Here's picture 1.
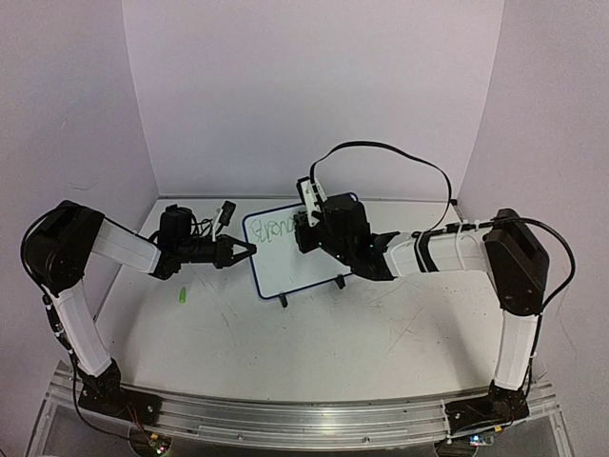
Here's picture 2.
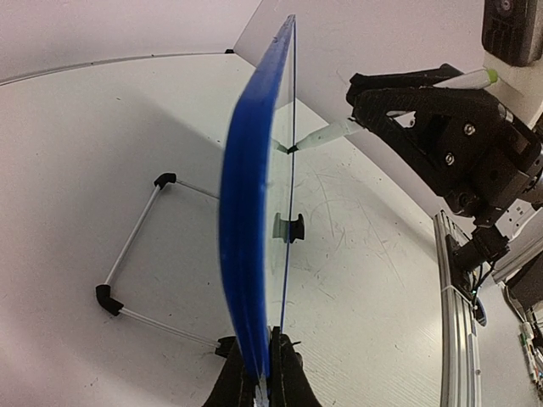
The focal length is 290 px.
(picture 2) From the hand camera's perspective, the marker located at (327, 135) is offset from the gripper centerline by 5 cm up.
